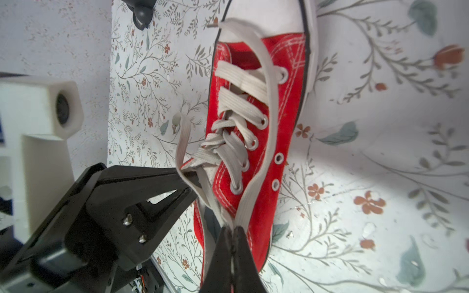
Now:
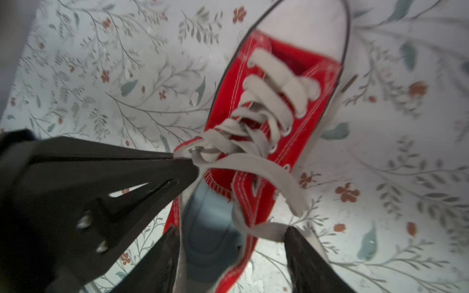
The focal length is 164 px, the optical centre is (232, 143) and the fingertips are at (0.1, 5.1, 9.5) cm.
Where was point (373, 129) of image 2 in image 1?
[389, 123]
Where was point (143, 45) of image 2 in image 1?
[167, 91]
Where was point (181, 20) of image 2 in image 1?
[187, 63]
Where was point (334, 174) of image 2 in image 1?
[348, 182]
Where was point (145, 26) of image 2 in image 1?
[165, 76]
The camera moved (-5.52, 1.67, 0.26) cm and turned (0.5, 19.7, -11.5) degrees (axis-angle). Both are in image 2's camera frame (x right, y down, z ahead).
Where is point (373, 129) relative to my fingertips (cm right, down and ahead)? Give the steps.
Same point in image 1: (389, 123)
Lens distortion: small
With the camera's turn undone = (389, 123) rotated by (-0.5, -19.7, 11.5) degrees = (306, 149)
Shift in x = 306 - 373 = -67 px
Pixels from centre = 306 - 232 = 74 px
Depth = (focal length * move right - pixels from centre * move ahead) / shift = (164 * (-5.52) - 74 * 0.26) / (-67) = (-905.28 - 19.24) / (-67) = -924.52 / (-67) = 13.8 cm
Right of the camera = (x - centre x) * depth / focal length = (373 - 232) * 13.8 / 164 = 11.9 cm
Down from the camera = (y - centre y) * depth / focal length = (129 - 143) * 13.8 / 164 = -1.2 cm
Offset = (right, down, depth) - fingertips = (11.9, -1.2, 13.8) - (0.1, 5.1, 9.5) = (11.8, -6.3, 4.3) cm
If I closed now, would that point be between the fingertips? no
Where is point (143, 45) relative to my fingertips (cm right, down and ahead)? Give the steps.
Same point in image 1: (167, 91)
Lens distortion: small
With the camera's turn undone = (167, 91) rotated by (-0.5, -19.7, 11.5) degrees = (105, 60)
Shift in x = 105 - 143 = -38 px
Pixels from centre = 105 - 232 = -127 px
Depth = (focal length * move right - pixels from centre * move ahead) / shift = (164 * (-5.52) - (-127) * 0.26) / (-38) = (-905.28 - (-33.02)) / (-38) = -872.26 / (-38) = 23.0 cm
Right of the camera: about -12.6 cm
Down from the camera: about -12.9 cm
Offset = (right, down, depth) - fingertips = (-12.6, -12.9, 23.0) - (0.1, 5.1, 9.5) = (-12.7, -18.0, 13.5) cm
If I closed now, would that point be between the fingertips? no
